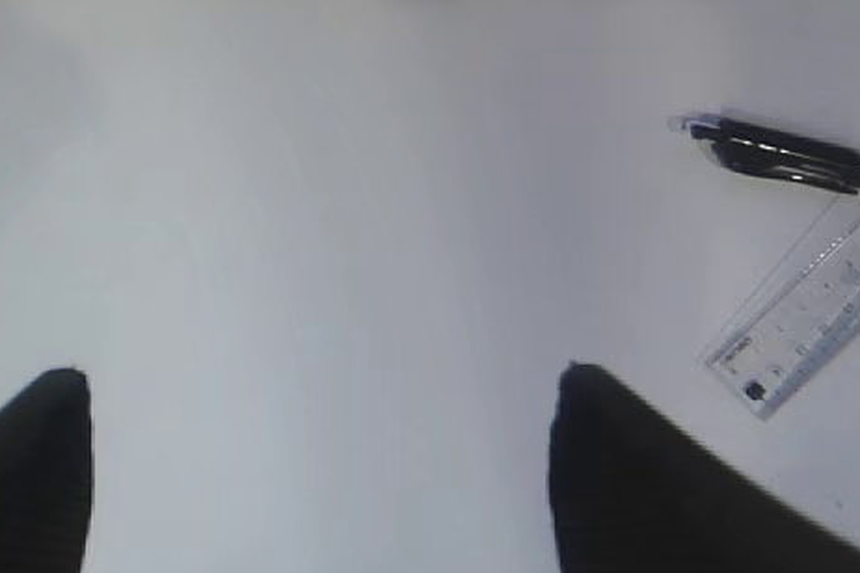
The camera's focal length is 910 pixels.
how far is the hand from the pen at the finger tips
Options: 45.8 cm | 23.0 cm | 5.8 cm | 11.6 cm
23.0 cm
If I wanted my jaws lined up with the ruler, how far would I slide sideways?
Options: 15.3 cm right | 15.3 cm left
15.3 cm right
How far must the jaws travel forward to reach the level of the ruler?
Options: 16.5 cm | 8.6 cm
16.5 cm
